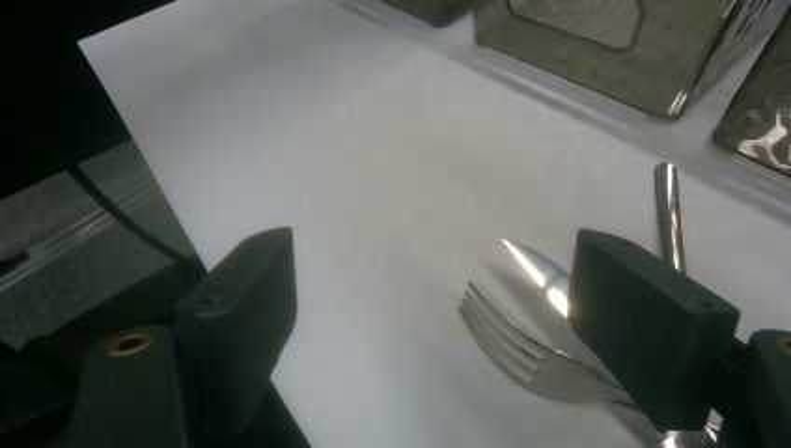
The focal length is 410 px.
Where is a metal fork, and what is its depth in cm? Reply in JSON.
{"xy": [545, 370], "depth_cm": 16.0}
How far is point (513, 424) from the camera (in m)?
0.151
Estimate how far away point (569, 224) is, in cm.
19.8
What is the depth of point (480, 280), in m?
0.188
